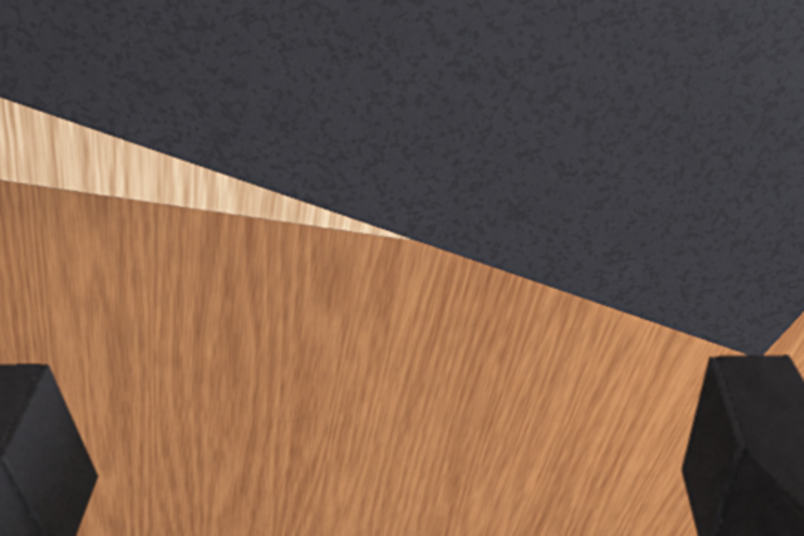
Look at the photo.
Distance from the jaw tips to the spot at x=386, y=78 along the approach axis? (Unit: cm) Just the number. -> 21.0
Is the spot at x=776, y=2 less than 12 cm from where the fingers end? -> no
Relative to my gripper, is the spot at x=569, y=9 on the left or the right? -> right
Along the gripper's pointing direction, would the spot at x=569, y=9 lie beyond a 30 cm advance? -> no
